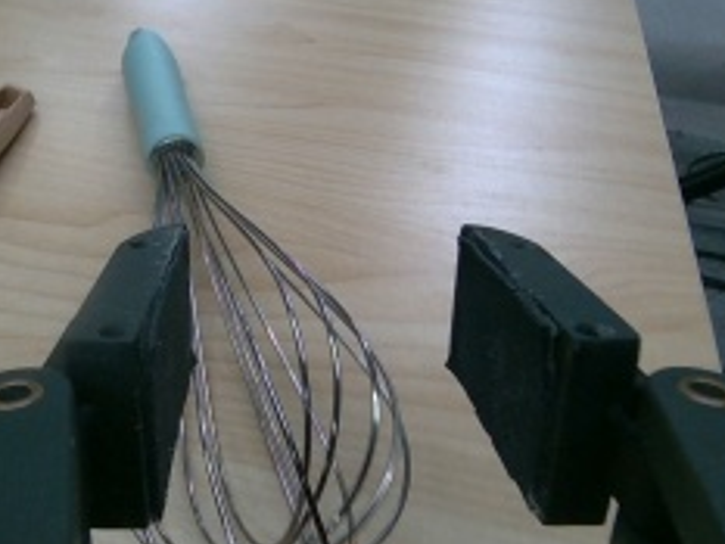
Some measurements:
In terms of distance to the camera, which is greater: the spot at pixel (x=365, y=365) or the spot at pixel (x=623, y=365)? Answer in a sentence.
The spot at pixel (x=365, y=365) is deeper.
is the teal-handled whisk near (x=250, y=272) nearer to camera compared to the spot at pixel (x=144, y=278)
No
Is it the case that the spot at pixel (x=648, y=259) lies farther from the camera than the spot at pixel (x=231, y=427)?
Yes
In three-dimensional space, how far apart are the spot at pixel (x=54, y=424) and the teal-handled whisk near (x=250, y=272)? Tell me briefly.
Looks like 0.162 metres.
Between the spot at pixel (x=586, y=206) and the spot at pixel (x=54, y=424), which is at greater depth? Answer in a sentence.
It would be the spot at pixel (x=586, y=206).
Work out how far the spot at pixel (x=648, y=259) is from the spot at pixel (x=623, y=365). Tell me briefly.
Close to 0.184 metres.
